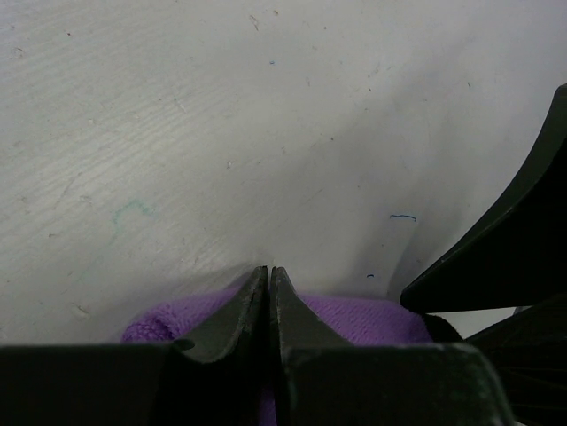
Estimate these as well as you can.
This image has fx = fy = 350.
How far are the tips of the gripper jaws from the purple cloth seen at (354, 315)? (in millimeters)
49
